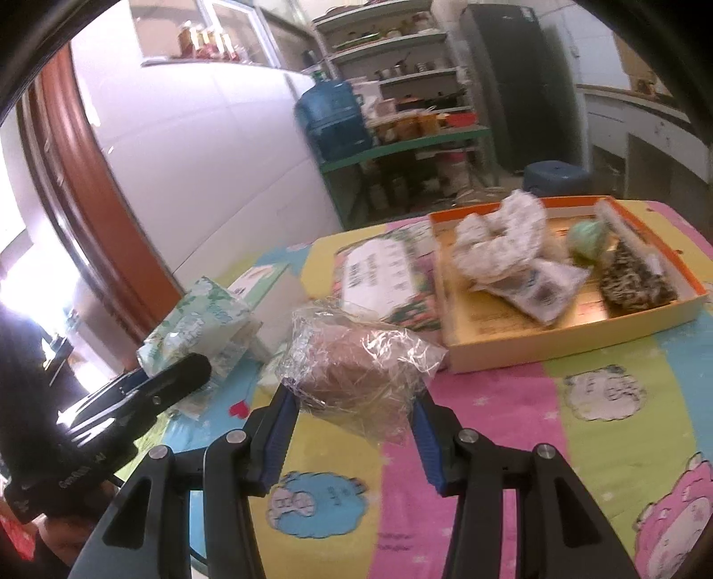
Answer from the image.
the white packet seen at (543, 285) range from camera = 7.1 in
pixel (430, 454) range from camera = 3.1 in
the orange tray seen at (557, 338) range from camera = 5.9 in
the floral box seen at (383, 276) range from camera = 8.5 in
